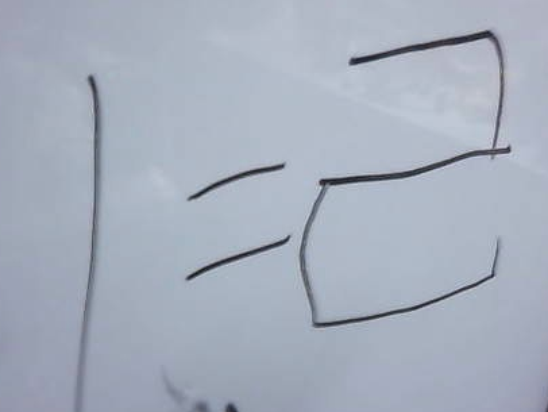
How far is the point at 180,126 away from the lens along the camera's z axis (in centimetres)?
16.7

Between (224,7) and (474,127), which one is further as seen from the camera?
(474,127)

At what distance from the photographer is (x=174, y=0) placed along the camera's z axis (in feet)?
0.49

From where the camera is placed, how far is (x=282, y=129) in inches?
7.29

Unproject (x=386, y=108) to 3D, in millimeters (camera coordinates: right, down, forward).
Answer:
(38, -33, 204)

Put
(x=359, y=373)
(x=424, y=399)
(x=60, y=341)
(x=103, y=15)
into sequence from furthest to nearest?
(x=424, y=399) → (x=359, y=373) → (x=60, y=341) → (x=103, y=15)

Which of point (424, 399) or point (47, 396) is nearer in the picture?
point (47, 396)

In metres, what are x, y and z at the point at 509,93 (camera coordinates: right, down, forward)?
(0.090, -0.043, 0.235)

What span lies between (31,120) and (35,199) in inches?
0.81

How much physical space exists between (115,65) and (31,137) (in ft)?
0.09

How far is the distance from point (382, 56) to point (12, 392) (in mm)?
149

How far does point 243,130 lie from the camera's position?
0.584 feet

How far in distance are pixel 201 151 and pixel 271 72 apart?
0.03m

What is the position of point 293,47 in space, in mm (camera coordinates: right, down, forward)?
(6, -46, 175)

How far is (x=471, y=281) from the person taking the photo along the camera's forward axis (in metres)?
0.28

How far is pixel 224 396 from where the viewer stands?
223 mm

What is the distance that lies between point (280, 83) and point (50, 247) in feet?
0.26

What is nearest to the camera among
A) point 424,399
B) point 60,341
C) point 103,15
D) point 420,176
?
point 103,15

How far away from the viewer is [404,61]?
0.654 feet

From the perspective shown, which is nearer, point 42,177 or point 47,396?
point 42,177

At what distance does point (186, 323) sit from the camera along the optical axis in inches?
7.83

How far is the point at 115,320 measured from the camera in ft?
0.60

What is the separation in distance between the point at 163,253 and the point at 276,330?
0.06 meters
